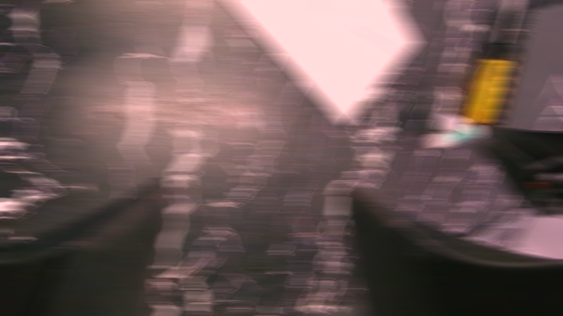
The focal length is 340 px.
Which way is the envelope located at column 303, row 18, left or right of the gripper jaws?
right
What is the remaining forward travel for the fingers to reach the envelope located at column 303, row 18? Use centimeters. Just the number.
17.1
